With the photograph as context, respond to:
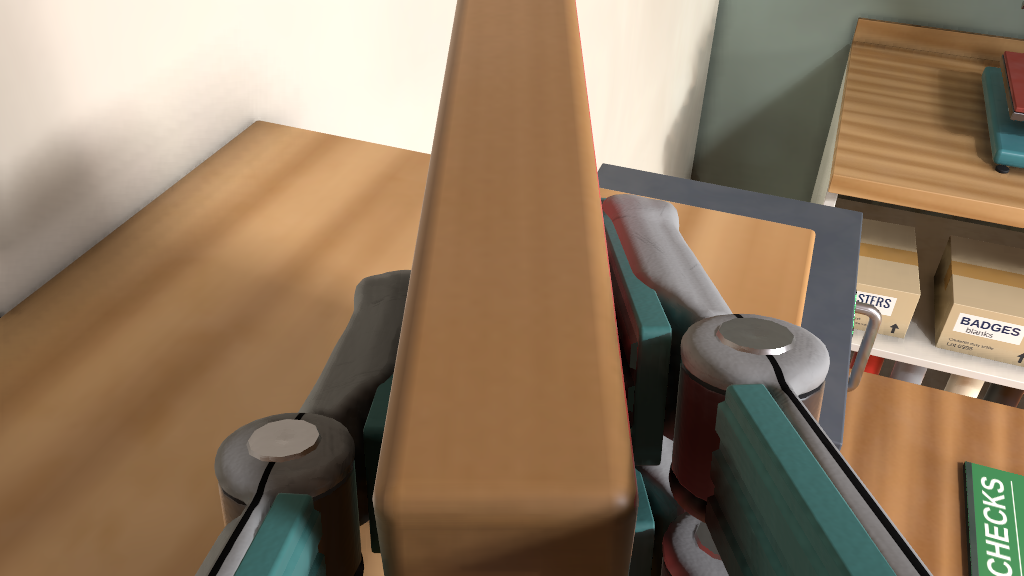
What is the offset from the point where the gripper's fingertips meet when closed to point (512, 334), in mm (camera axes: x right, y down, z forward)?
(0, -8, -38)

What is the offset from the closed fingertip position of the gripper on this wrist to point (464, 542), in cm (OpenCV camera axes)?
(-0.4, 1.0, -5.2)

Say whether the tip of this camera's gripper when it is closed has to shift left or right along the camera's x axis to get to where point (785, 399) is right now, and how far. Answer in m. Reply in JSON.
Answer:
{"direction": "right", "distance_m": 0.025}

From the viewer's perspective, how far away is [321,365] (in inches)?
10.25

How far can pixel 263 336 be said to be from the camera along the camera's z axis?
0.270 metres

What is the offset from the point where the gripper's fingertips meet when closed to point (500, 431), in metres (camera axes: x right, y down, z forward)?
(-0.001, 0.001, -0.049)

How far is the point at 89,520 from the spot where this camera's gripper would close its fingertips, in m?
0.142

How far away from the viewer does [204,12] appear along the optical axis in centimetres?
33.7

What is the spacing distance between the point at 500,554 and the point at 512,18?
11.1cm

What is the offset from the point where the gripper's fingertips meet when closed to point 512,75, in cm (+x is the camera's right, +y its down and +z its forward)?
(0.0, -4.7, 1.2)

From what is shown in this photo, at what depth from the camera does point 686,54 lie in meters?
1.653

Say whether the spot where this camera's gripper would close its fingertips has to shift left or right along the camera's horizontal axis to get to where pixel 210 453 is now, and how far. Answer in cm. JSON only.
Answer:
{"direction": "left", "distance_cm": 8.1}

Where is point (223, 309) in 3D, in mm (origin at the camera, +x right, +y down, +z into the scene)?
(-93, 7, 280)

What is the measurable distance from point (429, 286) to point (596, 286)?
19mm

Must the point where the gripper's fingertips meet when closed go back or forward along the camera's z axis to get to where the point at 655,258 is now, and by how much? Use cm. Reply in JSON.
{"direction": "back", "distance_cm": 1.9}

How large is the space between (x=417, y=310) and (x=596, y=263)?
2.2 cm

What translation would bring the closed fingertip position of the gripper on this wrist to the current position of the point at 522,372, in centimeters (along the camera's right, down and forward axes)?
(0.1, -0.4, -4.3)

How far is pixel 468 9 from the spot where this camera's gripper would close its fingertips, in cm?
7.4

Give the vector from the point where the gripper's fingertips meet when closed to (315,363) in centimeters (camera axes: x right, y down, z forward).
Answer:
(-5.9, 1.0, 13.1)

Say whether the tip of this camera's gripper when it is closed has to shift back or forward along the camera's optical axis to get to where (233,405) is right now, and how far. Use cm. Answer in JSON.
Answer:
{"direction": "forward", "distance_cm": 11.7}
